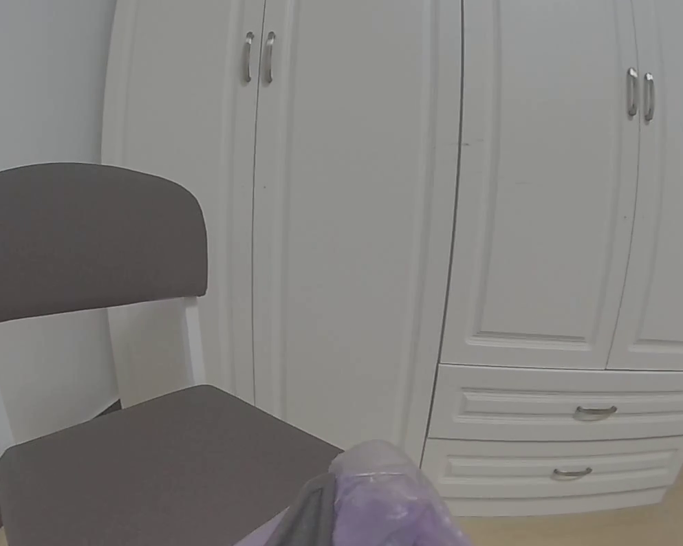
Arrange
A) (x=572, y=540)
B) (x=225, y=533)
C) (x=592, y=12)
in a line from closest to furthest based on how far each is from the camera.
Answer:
(x=225, y=533)
(x=592, y=12)
(x=572, y=540)

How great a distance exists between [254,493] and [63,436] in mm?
289

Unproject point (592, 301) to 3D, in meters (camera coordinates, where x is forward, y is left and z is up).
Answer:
(0.659, -0.532, -0.053)

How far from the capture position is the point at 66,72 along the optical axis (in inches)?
30.15

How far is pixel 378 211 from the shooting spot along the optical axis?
68.2 cm

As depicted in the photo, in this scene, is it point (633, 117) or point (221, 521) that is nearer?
point (221, 521)

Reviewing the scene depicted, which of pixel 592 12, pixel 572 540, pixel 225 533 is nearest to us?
pixel 225 533

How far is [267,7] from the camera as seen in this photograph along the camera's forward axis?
0.637 metres

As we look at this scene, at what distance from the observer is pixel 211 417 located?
1.570 ft

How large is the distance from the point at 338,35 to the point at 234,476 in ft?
2.500

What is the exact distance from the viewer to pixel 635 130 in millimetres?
592

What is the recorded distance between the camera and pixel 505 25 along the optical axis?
0.593m

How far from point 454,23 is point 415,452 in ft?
2.972

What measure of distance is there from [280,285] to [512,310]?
0.480m

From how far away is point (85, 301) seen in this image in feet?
1.413

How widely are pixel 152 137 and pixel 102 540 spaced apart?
0.746 metres

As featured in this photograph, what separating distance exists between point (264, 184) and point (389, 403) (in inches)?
20.94

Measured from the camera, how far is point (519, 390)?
69.9 centimetres

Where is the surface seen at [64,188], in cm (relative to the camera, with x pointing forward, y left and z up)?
(40.4, 37.5, 12.1)

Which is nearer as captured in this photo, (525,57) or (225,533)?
(225,533)

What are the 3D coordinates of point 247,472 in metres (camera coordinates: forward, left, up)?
(0.369, 0.110, -0.231)

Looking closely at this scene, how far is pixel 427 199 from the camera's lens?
66.7 cm

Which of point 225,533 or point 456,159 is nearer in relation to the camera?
point 225,533
